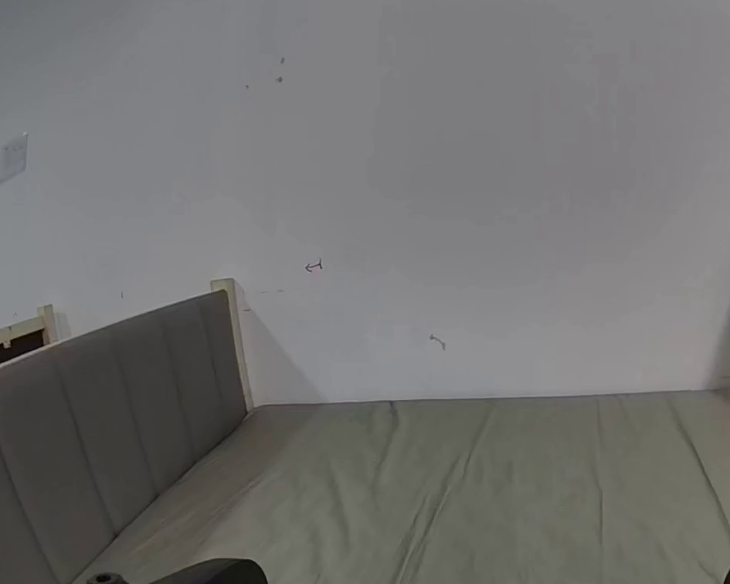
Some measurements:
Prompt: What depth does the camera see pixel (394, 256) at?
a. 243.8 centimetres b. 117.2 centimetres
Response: b

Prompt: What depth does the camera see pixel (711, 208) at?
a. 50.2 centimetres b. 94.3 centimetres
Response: b

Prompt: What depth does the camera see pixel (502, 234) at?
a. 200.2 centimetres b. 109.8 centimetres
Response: b

